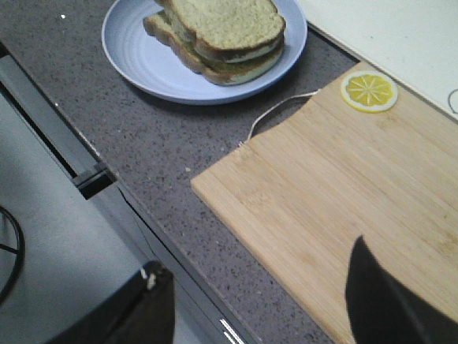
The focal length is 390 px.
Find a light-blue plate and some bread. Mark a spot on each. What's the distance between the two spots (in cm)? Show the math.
Light-blue plate: pixel (147, 63), depth ≈ 44.1 cm
Bread: pixel (226, 31), depth ≈ 39.2 cm
Gap in the image plane ≈ 9.4 cm
Depth gap = 44.1 − 39.2 = 4.9 cm
Distance = √(gap in the image plane² + depth gap²) = √(9.4² + 4.9²) = 10.6 cm
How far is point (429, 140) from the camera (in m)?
0.37
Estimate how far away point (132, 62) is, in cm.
43.5
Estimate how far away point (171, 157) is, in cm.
37.7
